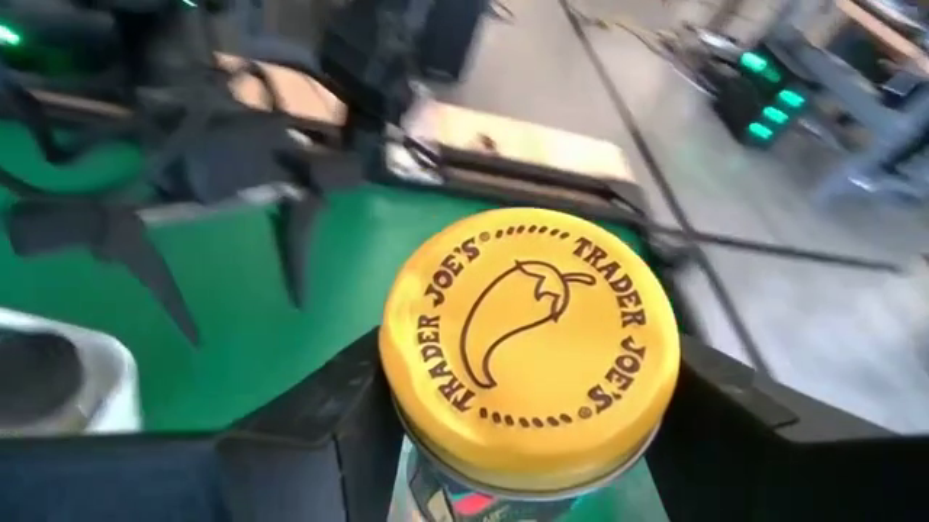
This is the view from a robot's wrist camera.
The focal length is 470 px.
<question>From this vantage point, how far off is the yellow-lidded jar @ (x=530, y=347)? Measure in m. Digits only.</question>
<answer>0.075</answer>
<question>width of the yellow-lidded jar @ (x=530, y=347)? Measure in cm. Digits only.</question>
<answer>4.7</answer>
